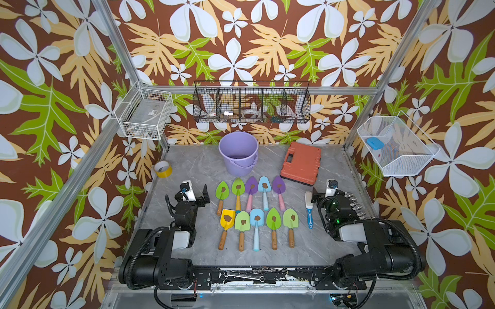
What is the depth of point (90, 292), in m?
0.658
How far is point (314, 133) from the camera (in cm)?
119.3
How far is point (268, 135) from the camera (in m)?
1.204
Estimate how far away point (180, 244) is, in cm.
61.0
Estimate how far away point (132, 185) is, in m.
0.910
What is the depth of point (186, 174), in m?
1.090
